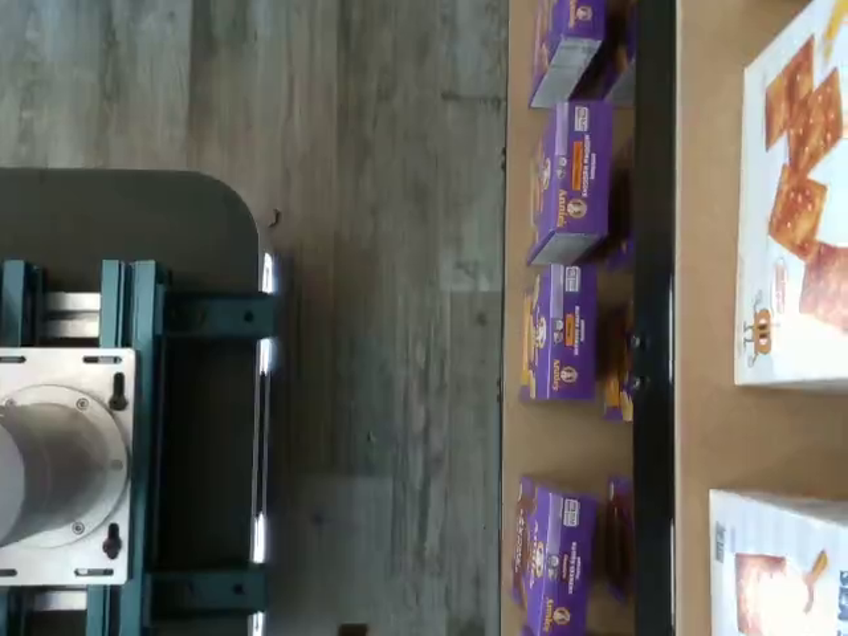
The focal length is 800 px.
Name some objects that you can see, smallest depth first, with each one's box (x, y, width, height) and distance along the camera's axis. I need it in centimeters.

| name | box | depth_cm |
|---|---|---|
| purple snack box | [513, 477, 85, 159] | 77.1 |
| purple snack box | [521, 265, 77, 136] | 79.6 |
| purple snack box | [527, 101, 85, 164] | 80.6 |
| purple snack box | [530, 0, 76, 109] | 83.3 |
| purple snack box | [602, 4, 35, 103] | 97.7 |

